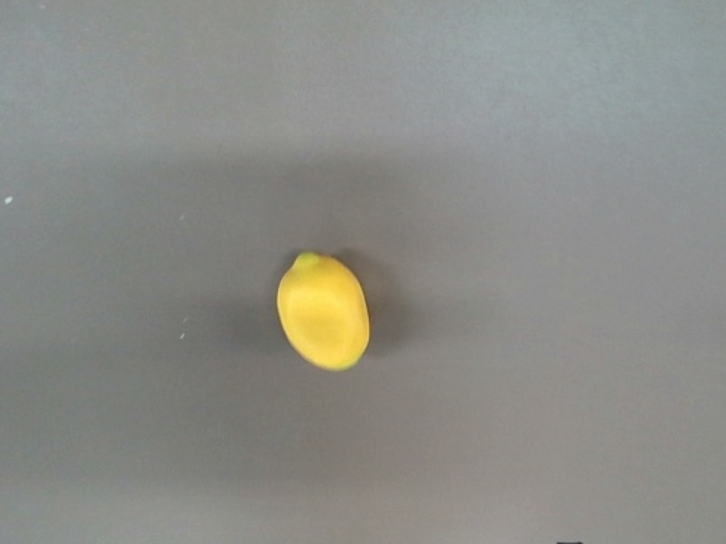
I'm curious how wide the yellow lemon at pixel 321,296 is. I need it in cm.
6.1

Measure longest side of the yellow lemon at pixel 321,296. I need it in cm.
9.0

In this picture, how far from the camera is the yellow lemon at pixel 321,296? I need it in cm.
40.0

